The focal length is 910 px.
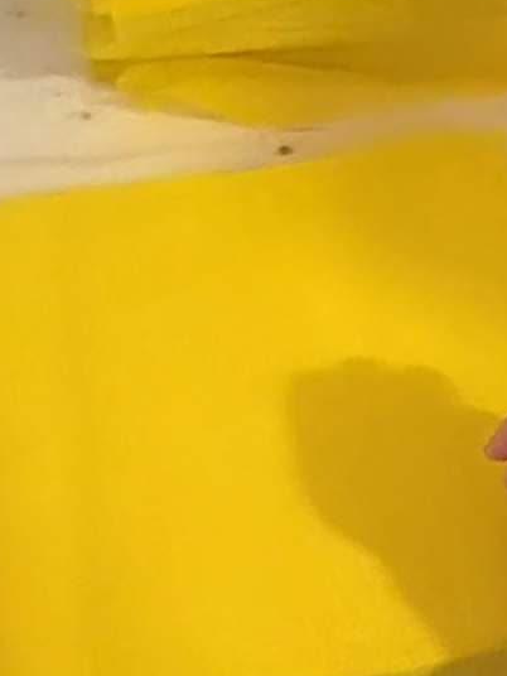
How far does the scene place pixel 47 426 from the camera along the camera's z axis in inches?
18.40

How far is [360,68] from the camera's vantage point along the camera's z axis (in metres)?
0.577

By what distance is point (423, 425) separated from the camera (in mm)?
457

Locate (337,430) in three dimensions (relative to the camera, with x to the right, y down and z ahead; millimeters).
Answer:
(43, 45, 459)

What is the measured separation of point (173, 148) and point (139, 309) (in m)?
0.132

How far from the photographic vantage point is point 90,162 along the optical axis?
57.4 centimetres

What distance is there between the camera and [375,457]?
0.453 metres

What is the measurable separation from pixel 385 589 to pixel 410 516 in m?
0.036

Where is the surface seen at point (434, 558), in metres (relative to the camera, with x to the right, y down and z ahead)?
(0.085, 0.102, 0.430)

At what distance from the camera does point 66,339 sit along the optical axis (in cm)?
48.9

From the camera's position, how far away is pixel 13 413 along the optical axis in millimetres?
470

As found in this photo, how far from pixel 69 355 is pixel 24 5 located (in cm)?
30.5

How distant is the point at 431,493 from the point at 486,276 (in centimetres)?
12.1

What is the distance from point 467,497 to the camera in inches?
17.37

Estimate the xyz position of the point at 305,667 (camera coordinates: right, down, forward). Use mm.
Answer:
(24, 143, 412)

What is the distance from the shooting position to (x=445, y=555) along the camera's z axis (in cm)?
43.0
